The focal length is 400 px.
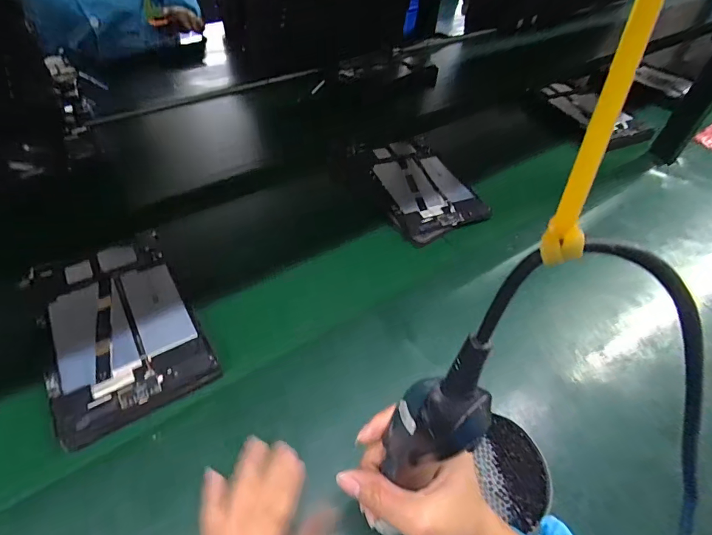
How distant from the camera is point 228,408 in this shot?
416 millimetres

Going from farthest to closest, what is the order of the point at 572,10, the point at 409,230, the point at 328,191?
the point at 572,10, the point at 328,191, the point at 409,230

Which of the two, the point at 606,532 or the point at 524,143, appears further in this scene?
the point at 524,143

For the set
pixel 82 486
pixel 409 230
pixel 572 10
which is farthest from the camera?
pixel 572 10

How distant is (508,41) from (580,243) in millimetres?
1326

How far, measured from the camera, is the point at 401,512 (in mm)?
244

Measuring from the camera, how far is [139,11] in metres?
1.02

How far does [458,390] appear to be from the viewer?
0.19 meters

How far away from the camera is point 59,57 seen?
0.90 m

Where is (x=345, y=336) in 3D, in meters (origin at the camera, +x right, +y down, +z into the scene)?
(-0.012, 0.080, 0.470)

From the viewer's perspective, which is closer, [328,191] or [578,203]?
[578,203]

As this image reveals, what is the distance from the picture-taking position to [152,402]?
39.6 cm

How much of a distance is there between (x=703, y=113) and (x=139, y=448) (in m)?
0.90

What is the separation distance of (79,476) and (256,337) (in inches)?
7.79

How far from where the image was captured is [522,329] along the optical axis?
487mm

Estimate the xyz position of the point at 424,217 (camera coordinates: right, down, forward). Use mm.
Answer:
(105, -76, 612)

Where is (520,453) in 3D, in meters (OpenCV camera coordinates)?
(0.159, 0.179, 0.388)

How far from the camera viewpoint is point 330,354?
0.46 meters

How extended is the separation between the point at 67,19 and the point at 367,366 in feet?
3.68

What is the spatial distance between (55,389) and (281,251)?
33.7 cm

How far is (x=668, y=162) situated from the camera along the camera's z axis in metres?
0.70

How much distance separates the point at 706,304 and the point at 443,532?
52.7 cm

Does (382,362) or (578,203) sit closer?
(578,203)
